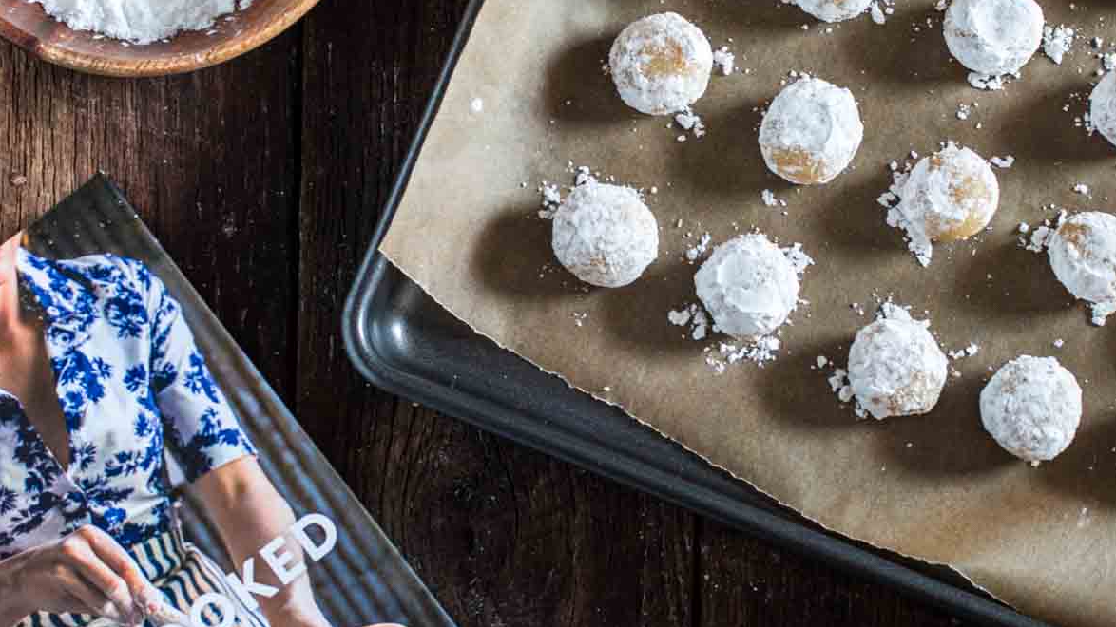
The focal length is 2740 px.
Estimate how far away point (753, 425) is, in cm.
88.3
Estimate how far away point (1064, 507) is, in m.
0.88
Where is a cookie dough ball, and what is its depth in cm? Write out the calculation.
Location: (605, 235)
Edge pixels: (567, 194), (640, 274)
Apparent span = √((640 - 567)² + (274 - 194)²) = 108 px
Physical span ≈ 3.4 cm
Distance = focal length · physical span / apparent span = 2740 · 3.4 / 108 = 86.3 cm
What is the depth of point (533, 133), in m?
0.89
